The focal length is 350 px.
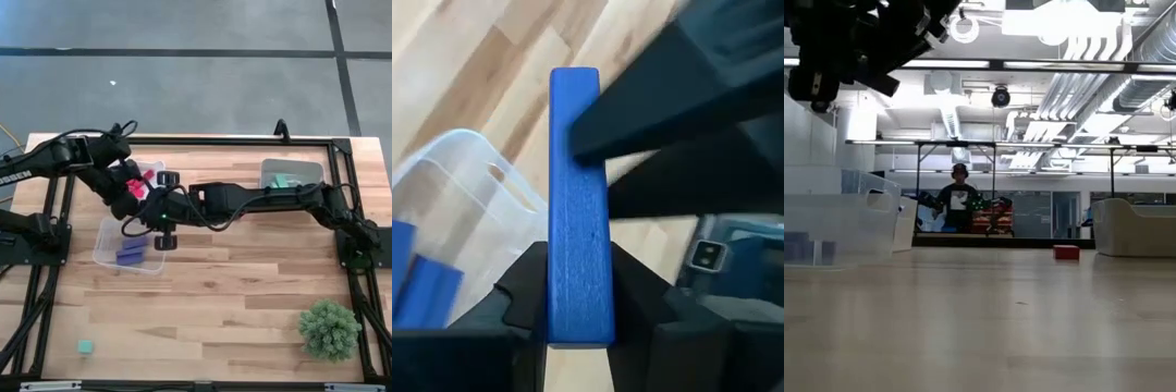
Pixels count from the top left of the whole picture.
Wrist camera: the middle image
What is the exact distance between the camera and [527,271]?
82mm

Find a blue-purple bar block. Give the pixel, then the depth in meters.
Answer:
(579, 207), 0.085 meters

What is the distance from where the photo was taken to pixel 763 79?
7.4 centimetres

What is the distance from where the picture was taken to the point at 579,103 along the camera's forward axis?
9.5 cm

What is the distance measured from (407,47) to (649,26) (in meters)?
0.324

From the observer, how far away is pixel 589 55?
0.402 metres

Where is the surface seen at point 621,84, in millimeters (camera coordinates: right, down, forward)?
(8, -27, 88)

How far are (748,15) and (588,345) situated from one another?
78mm

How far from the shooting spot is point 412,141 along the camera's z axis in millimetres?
267

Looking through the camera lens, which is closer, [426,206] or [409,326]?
[409,326]

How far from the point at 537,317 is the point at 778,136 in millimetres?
89

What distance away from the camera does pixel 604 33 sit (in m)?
0.418

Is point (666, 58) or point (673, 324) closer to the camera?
point (673, 324)

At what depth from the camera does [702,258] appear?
1.740 ft

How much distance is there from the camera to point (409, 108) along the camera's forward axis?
265 millimetres

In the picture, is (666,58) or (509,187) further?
(509,187)

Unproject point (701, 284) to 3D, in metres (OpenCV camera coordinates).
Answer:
(0.159, 0.126, 0.523)

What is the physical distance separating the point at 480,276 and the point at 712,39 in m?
0.286
